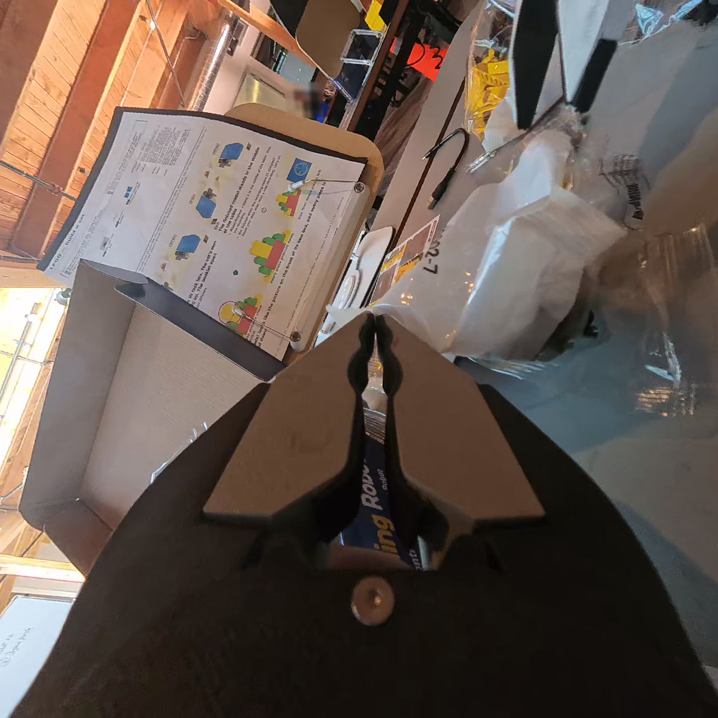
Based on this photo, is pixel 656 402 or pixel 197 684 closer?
pixel 197 684

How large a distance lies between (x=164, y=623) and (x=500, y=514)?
5.4cm

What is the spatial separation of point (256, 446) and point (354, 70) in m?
2.135

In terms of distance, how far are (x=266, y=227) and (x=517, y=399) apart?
1.245 ft

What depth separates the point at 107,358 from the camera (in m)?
0.413

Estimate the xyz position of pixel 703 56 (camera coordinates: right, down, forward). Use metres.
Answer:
(0.159, -0.139, 0.152)

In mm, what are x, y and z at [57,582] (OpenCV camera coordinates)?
(-3976, 2961, 5090)

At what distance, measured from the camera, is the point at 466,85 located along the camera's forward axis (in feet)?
1.000

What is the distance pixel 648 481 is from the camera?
0.116m

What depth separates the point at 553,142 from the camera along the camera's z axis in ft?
0.329

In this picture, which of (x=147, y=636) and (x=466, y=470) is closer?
(x=147, y=636)

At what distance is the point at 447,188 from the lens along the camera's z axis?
0.369m

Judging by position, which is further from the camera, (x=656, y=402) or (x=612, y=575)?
(x=656, y=402)

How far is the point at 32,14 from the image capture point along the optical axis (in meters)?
3.212

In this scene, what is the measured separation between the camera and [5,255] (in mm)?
3777

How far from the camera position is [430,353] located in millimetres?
107

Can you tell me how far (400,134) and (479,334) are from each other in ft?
14.492
